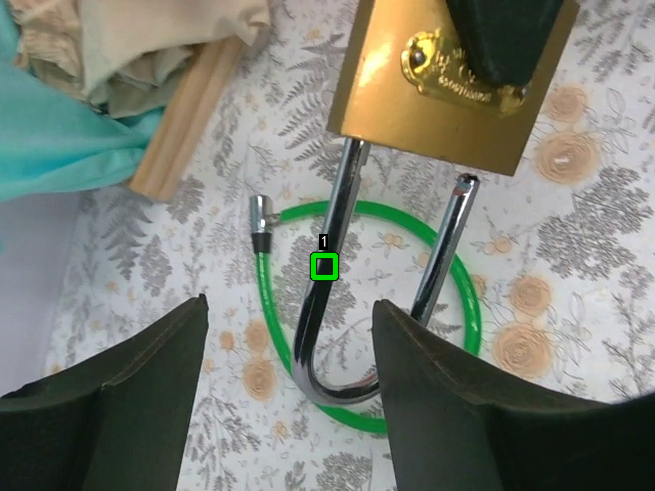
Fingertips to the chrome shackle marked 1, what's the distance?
approximately 2.3 cm
